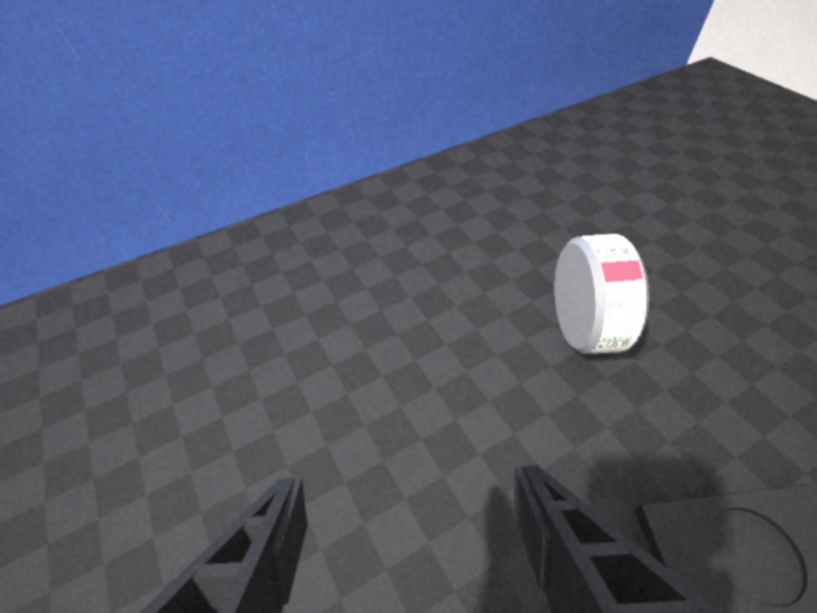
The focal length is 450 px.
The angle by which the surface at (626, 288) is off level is 35°.
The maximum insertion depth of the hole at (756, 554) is 0.4 cm.
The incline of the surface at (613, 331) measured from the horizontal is 76°.
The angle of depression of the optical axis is 51°.
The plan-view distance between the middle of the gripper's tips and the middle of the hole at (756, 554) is 18.9 cm.
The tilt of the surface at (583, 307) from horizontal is 90°.
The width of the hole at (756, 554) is 4.9 cm.
